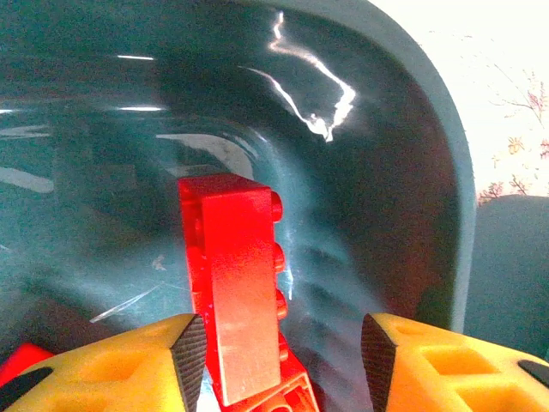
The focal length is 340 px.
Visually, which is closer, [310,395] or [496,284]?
[310,395]

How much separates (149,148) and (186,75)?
0.025 m

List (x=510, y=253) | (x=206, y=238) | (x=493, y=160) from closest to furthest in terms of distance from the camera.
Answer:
(x=206, y=238)
(x=510, y=253)
(x=493, y=160)

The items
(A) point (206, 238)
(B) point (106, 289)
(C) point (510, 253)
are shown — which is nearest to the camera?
(A) point (206, 238)

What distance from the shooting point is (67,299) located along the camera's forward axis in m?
0.099

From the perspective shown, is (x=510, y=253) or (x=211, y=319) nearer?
(x=211, y=319)

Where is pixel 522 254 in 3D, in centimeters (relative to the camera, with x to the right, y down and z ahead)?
(10.7, 2.1, 14.4)

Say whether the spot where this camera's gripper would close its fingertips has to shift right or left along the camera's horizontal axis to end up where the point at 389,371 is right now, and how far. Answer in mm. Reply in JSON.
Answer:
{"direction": "right", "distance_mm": 23}

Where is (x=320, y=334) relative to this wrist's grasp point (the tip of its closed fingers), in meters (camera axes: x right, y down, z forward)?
(0.015, 0.015, 0.035)

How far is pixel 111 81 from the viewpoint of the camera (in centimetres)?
8.5

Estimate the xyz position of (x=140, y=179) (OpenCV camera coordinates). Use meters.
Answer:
(-0.041, -0.008, 0.100)

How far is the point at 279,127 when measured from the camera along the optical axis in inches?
4.11

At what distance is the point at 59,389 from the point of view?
0.187ft

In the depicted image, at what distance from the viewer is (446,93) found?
67 mm

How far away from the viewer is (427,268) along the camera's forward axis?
3.34 inches

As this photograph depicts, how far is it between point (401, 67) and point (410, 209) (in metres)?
0.035

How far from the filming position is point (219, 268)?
0.274ft

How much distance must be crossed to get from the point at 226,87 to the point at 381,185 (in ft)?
0.166

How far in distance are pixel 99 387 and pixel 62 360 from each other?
1.4 centimetres

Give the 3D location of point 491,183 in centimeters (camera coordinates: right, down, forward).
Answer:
(12.2, -1.3, 18.8)

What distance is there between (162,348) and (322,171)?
6.6 cm

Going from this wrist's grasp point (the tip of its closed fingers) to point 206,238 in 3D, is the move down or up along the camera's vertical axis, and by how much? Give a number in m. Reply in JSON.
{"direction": "up", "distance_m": 0.027}

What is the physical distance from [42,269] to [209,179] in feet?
0.177

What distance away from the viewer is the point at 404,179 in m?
0.082

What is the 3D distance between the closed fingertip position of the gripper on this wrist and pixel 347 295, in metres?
0.029

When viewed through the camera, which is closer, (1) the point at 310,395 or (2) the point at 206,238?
(2) the point at 206,238

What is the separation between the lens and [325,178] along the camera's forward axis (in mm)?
105
